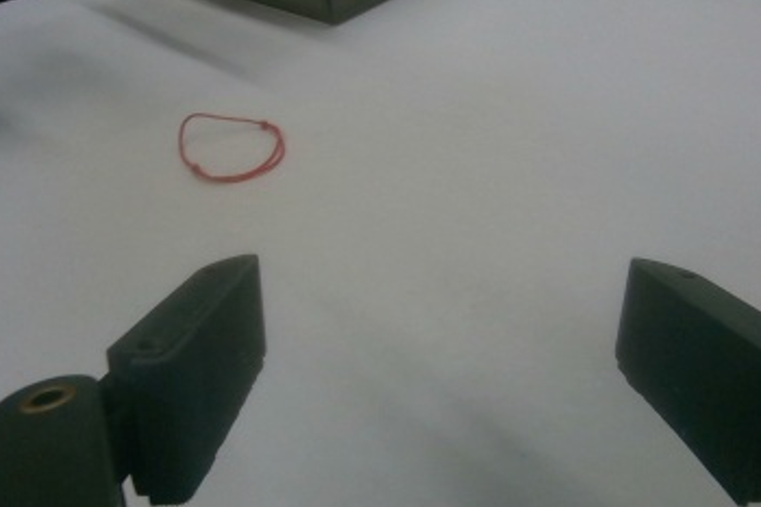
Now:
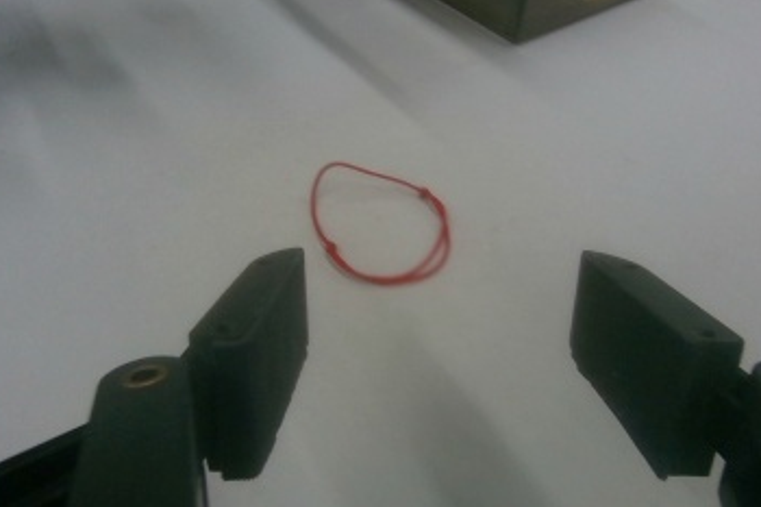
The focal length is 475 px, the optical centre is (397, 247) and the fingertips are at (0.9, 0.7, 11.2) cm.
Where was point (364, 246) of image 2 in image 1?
[220, 163]
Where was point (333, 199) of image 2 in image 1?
[197, 143]
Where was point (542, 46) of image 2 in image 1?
[358, 24]
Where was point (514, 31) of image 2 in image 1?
[328, 14]
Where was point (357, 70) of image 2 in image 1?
[209, 62]
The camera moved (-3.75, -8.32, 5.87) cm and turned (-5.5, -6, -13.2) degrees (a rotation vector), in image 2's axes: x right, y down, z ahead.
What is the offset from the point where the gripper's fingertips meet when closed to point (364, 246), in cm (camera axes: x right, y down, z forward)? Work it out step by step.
Match in image 1: (220, 163)
Lens distortion: small
Without the rotation = (220, 163) rotated by (5.5, 6, 13.2) degrees = (299, 86)
Shift in y = 86 - 246 = -160 px
Pixels from centre = 86 - 247 = -161 px
Depth = (focal length · move down - pixels from centre · move ahead) / shift = (475 · (-8.32) - (-161) · 5.87) / (-160) = (-3952 - (-945.07)) / (-160) = -3006.93 / (-160) = 18.8 cm
Right of the camera = (x - centre x) · depth / focal length = (364 - 397) · 18.8 / 475 = -1.3 cm
Down from the camera = (y - centre y) · depth / focal length = (246 - 247) · 18.8 / 475 = 0.0 cm
From the fingertips = (right, down, depth) - fingertips = (-1.3, 0.0, 18.8) - (0.9, 0.7, 11.2) = (-2.2, -0.7, 7.6) cm
Between the fingers? no
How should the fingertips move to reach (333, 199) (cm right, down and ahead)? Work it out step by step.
Match in image 1: (197, 143)
Lens distortion: small
Without the rotation = (197, 143) rotated by (5.5, 6, 13.2) degrees = (282, 61)
Shift in y = 61 - 199 = -138 px
Pixels from centre = 61 - 247 = -186 px
Depth = (focal length · move down - pixels from centre · move ahead) / shift = (475 · (-8.32) - (-186) · 5.87) / (-138) = (-3952 - (-1091.82)) / (-138) = -2860.18 / (-138) = 20.7 cm
Right of the camera = (x - centre x) · depth / focal length = (333 - 397) · 20.7 / 475 = -2.8 cm
Down from the camera = (y - centre y) · depth / focal length = (199 - 247) · 20.7 / 475 = -2.1 cm
From the fingertips = (right, down, depth) - fingertips = (-2.8, -2.1, 20.7) - (0.9, 0.7, 11.2) = (-3.7, -2.8, 9.5) cm
Between the fingers? no
